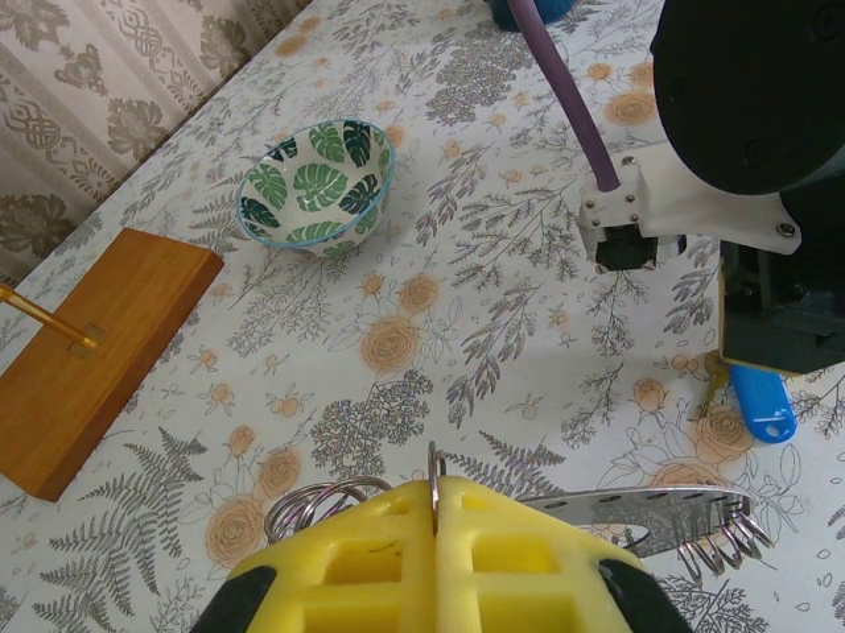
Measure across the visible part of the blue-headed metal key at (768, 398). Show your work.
Actual span ≈ 2.2 cm
Edge pixels: (741, 408), (786, 393)
Span in the image = sqrt((786 - 741)^2 + (408 - 393)^2) = 47 px
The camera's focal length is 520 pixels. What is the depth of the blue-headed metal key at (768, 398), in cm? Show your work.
Depth = focal length * actual span / span in the image = 520 * 2.2 / 47 = 24.3 cm
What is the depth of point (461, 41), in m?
0.504
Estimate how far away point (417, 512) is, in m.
0.078
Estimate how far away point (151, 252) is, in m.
0.438
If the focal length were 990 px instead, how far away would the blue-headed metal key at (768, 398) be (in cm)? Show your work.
Depth = focal length * actual span / span in the image = 990 * 2.2 / 47 = 46.3 cm
